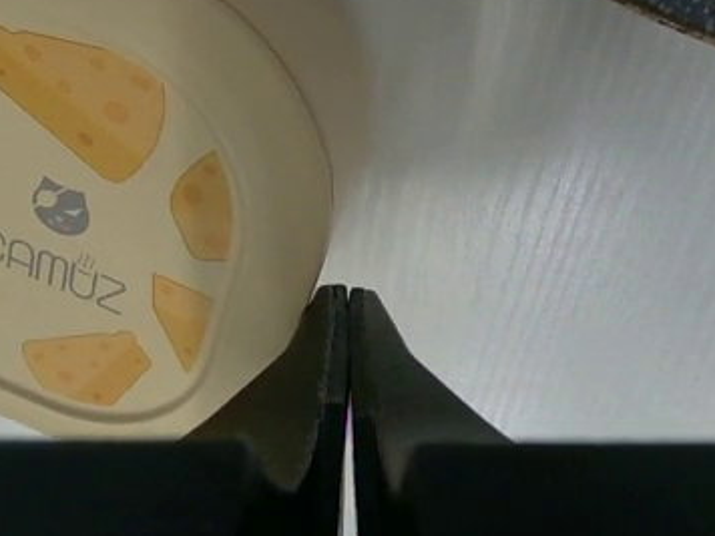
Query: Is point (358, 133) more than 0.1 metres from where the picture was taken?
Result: yes
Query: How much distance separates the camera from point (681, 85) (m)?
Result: 0.145 metres
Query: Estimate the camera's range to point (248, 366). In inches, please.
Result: 5.4 inches
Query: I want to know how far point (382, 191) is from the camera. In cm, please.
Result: 17.2 centimetres
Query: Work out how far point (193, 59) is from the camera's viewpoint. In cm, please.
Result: 10.9 centimetres
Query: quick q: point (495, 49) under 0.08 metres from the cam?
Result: no
